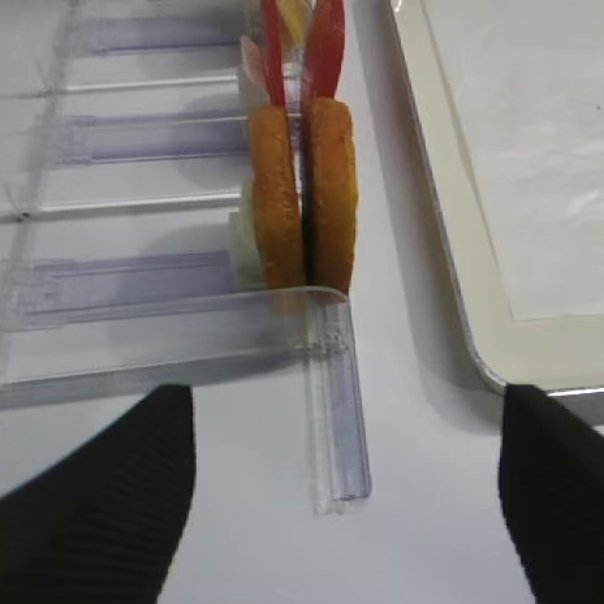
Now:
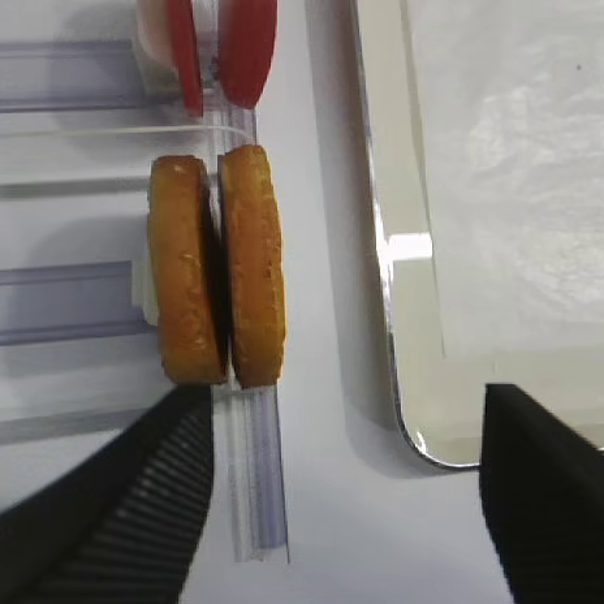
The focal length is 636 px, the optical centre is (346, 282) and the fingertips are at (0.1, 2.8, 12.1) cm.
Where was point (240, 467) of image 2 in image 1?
[318, 422]
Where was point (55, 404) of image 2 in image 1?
[152, 358]
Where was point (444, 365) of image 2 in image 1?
[514, 328]
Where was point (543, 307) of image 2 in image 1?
[601, 281]
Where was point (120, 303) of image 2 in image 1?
[216, 282]
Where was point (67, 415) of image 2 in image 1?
[161, 367]
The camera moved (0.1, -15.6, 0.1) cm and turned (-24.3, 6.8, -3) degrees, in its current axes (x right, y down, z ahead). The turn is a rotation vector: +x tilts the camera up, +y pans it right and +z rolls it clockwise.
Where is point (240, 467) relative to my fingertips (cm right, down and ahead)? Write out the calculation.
In image 1: (318, 422)
Lens distortion: small
Without the rotation = (318, 422) rotated by (24.3, -6.8, 3) degrees = (240, 144)
Parallax in y = 144 − 467 = -323 px
Pixels from centre = 144 − 282 = -138 px
Depth = (focal length × move down − pixels from centre × move ahead) / parallax = (636 × (-15.6) − (-138) × 0.1) / (-323) = (-9921.6 − (-13.8)) / (-323) = -9907.8 / (-323) = 30.7 cm
Right of the camera = (x − centre x) × depth / focal length = (240 − 346) × 30.7 / 636 = -5.1 cm
Down from the camera = (y − centre y) × depth / focal length = (467 − 282) × 30.7 / 636 = 8.9 cm
From the fingertips = (right, down, depth) − fingertips = (-5.1, 8.9, 30.7) − (0.1, 2.8, 12.1) = (-5.2, 6.1, 18.6) cm
Would closing now pinch that exact spot? no
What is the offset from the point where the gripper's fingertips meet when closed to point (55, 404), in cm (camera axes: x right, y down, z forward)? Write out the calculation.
In image 1: (152, 358)
Lens distortion: small
Without the rotation = (152, 358) rotated by (24.3, -6.8, 3) degrees = (57, 65)
Parallax in y = 65 − 404 = -339 px
Pixels from centre = 65 − 282 = -217 px
Depth = (focal length × move down − pixels from centre × move ahead) / parallax = (636 × (-15.6) − (-217) × 0.1) / (-339) = (-9921.6 − (-21.7)) / (-339) = -9899.9 / (-339) = 29.2 cm
Right of the camera ≈ -13.2 cm
Down from the camera ≈ 5.5 cm
From the fingertips = (right, down, depth) − fingertips = (-13.2, 5.5, 29.2) − (0.1, 2.8, 12.1) = (-13.3, 2.7, 17.1) cm
Would closing now pinch that exact spot? no
